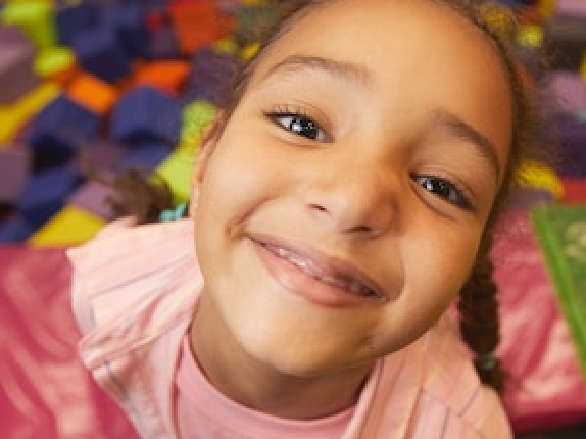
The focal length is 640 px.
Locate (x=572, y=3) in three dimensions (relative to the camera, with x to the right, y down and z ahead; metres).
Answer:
(1.10, -0.85, 2.37)

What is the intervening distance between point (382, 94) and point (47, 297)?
1075mm

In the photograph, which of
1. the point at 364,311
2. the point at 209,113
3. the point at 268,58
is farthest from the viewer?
the point at 209,113

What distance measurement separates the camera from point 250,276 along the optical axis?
21.2 inches

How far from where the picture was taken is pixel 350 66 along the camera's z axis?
569mm

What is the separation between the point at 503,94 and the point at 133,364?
1.87 ft

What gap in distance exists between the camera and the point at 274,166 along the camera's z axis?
1.83ft

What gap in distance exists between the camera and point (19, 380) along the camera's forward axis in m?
1.28

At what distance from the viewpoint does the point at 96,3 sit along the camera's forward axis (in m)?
2.84

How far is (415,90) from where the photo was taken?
0.55 m

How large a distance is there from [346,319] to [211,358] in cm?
28

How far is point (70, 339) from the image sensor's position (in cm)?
133

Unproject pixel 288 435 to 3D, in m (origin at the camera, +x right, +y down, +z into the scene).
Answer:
(0.00, 0.25, 0.74)

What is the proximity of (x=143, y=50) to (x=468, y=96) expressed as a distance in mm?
2294

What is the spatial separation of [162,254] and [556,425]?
798 mm

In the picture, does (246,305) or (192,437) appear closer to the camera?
(246,305)

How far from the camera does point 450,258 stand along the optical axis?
53cm

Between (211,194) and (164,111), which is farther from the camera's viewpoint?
(164,111)

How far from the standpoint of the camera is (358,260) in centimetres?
51

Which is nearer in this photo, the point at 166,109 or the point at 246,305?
the point at 246,305

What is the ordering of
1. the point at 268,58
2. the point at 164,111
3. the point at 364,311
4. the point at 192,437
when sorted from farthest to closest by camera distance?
the point at 164,111 → the point at 192,437 → the point at 268,58 → the point at 364,311

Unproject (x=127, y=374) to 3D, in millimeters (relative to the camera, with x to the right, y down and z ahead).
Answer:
(-209, 201, 862)

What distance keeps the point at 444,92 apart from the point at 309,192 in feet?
0.50
